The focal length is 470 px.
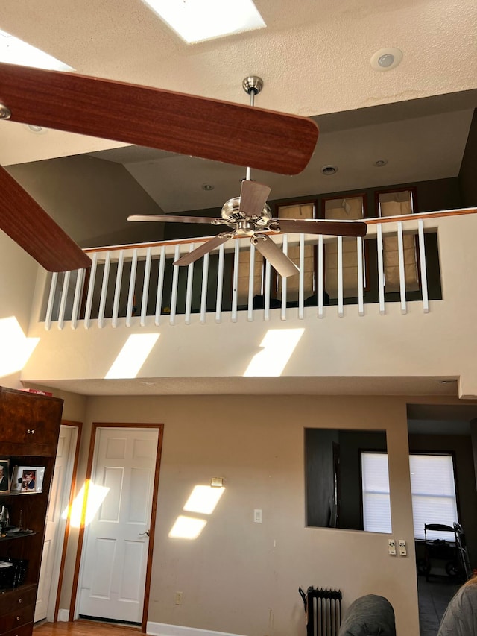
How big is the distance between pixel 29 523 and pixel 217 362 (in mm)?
2241

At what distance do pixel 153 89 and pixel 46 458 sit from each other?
13.7 ft

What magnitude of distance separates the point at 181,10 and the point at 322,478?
6330 mm

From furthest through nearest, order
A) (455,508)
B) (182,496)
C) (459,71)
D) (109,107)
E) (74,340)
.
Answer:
1. (455,508)
2. (182,496)
3. (74,340)
4. (459,71)
5. (109,107)

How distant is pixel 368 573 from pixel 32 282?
4.40 m

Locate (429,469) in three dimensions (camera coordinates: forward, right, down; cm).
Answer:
(909, 368, 291)

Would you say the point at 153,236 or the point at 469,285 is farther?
the point at 153,236

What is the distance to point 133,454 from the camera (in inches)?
223

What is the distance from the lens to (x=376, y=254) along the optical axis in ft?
20.9

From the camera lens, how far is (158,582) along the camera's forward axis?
16.9 feet

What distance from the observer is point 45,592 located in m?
5.19

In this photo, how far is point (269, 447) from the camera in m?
5.18

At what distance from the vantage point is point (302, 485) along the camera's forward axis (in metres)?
4.98

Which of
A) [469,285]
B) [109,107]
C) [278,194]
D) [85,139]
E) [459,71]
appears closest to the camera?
[109,107]

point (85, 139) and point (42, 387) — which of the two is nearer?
point (85, 139)

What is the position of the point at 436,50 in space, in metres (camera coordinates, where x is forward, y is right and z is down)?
(2.29, 0.96, -1.30)

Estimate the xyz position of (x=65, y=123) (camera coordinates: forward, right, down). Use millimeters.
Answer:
(1133, -415, -466)

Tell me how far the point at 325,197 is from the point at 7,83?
6.17 metres

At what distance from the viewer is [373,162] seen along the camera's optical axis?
20.7 ft

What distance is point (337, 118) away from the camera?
562 centimetres

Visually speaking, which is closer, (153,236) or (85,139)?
(85,139)

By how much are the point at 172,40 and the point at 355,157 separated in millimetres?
4480

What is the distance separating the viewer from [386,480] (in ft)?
27.1
